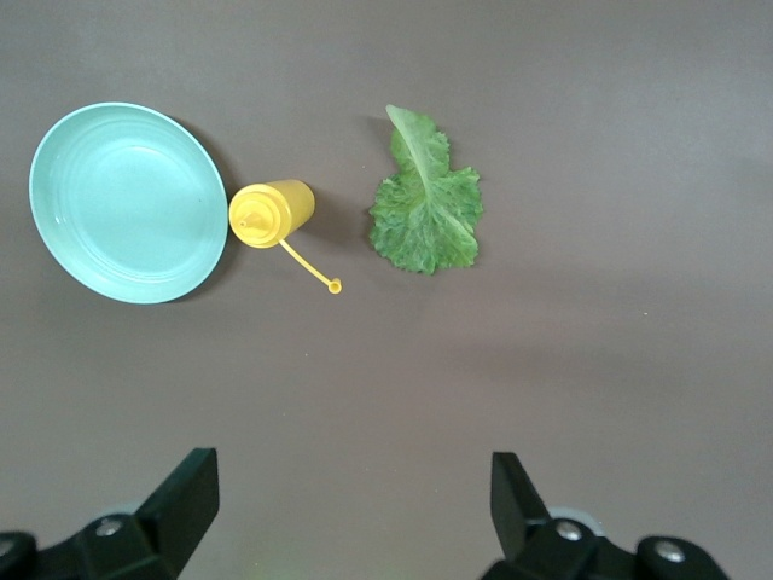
**Gripper needs to face the leaf. What's the shift across and up/down? Tell me briefly.**
Approximately 5.0 centimeters to the right and 10.4 centimeters up.

**Question for the scene: gripper goes 71 centimeters ahead in its facing direction — is the leaf still beyond it?**
no

